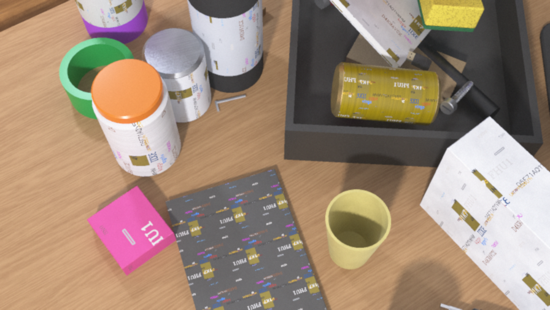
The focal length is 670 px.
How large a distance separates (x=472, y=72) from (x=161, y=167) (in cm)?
43.6

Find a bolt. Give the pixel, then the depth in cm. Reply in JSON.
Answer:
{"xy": [452, 102], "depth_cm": 82.0}

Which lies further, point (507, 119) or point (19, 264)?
point (507, 119)

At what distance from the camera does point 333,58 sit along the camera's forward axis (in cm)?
91.8

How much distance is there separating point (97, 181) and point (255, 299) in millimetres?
251

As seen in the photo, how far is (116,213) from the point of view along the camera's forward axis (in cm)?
78.6

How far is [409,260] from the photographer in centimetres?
78.8

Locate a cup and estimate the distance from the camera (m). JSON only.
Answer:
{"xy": [356, 227], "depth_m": 0.789}

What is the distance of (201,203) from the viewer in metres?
0.810

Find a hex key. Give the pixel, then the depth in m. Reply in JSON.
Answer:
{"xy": [226, 100], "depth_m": 0.886}

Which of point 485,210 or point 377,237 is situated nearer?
point 485,210

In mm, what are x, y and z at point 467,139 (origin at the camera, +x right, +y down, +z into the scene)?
(199, -16, 692)

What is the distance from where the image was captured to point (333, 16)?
95.1 cm

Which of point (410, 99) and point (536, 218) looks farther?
point (410, 99)

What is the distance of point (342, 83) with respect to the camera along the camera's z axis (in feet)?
2.555

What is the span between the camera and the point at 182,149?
0.856m

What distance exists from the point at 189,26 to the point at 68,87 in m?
0.199

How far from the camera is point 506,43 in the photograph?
35.50 inches

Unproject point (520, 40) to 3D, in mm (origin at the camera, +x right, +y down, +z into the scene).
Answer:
(310, -145, 845)

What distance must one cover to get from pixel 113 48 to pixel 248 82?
18.2 cm

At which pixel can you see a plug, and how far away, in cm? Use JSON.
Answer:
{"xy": [418, 61], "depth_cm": 84.3}
